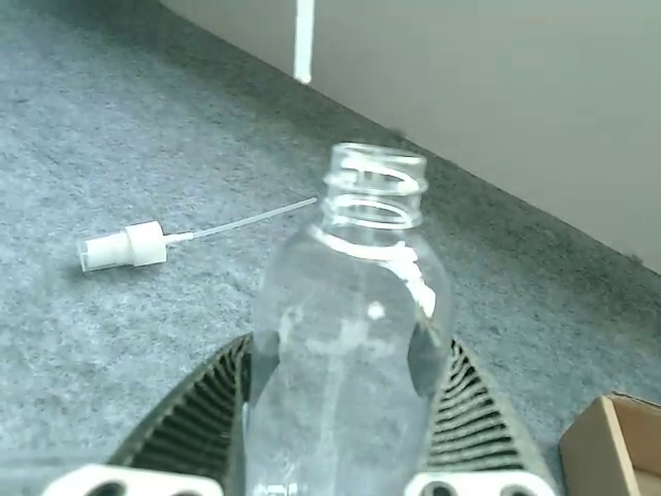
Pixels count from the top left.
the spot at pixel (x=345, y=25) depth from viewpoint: 0.476 meters.
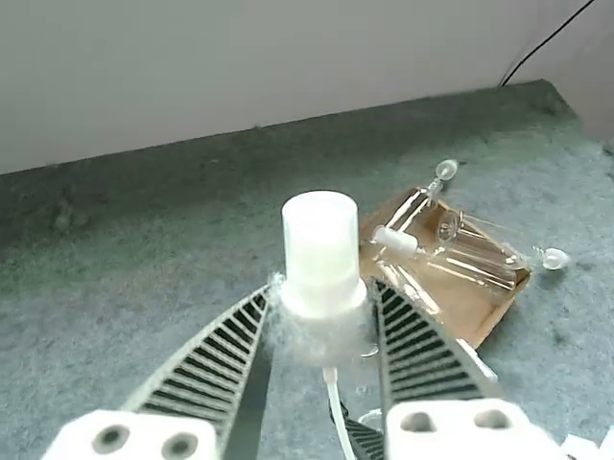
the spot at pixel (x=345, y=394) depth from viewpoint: 0.389 meters.
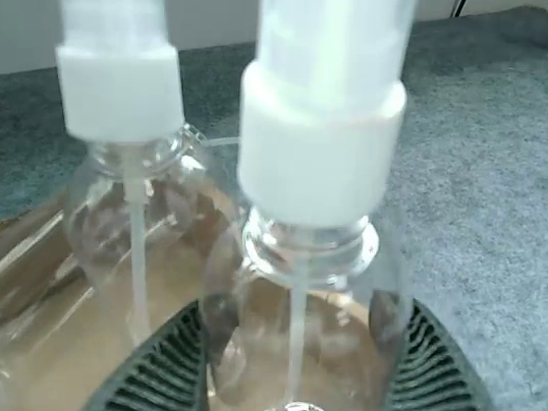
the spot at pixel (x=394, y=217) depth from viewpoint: 0.227 meters.
